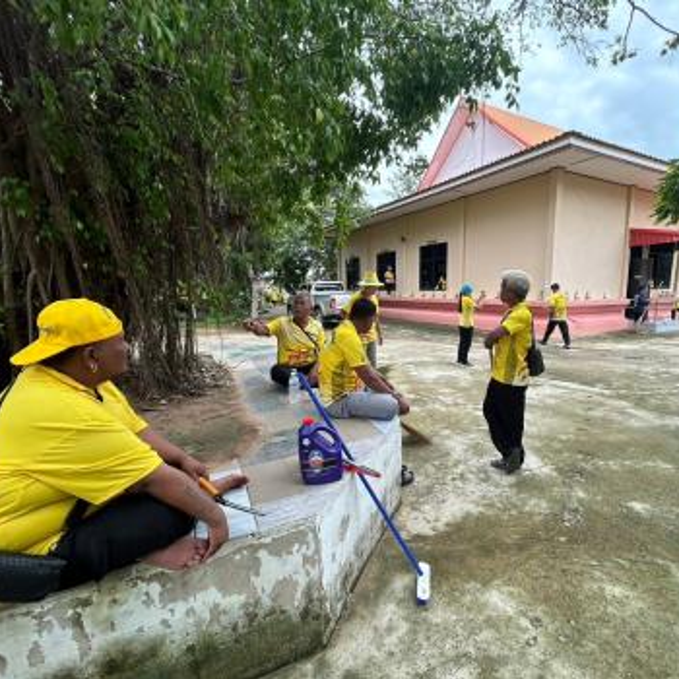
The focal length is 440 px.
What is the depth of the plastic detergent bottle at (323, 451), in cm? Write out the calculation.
Opposite edges: (311, 417), (319, 485)
True size ≈ 34.3 cm
Apparent size = √((319 - 311)² + (485 - 417)²) = 68 px
Distance from the camera = focal length × true size / apparent size = 440 × 34.3 / 68 = 221.9 cm
